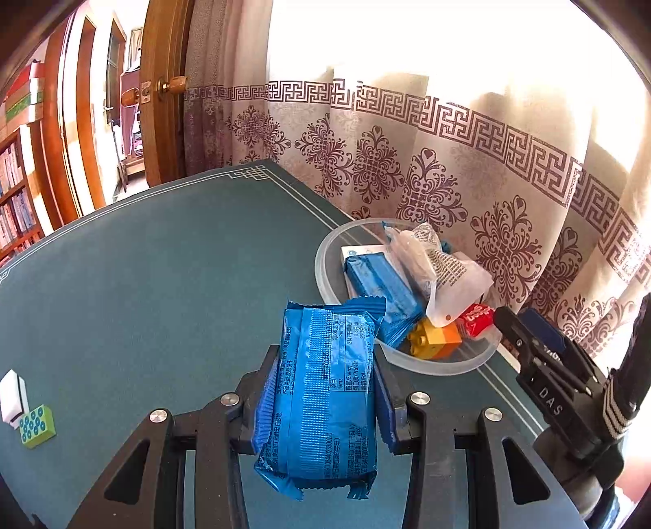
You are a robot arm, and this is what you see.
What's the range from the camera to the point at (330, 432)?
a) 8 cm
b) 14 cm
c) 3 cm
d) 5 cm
a) 8 cm
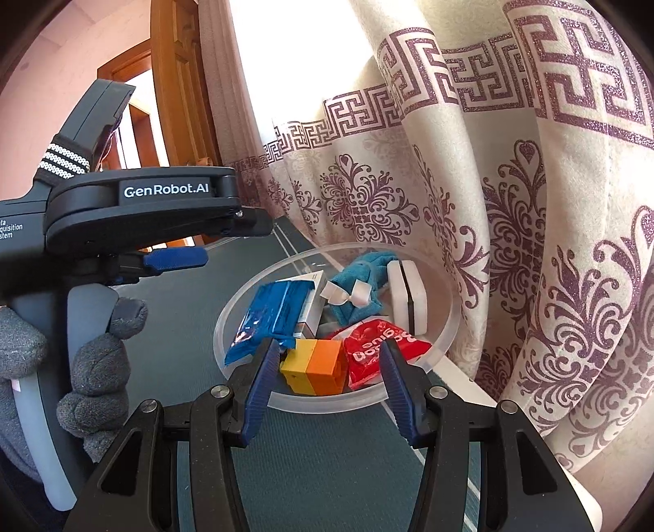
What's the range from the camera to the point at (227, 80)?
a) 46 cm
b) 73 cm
b) 73 cm
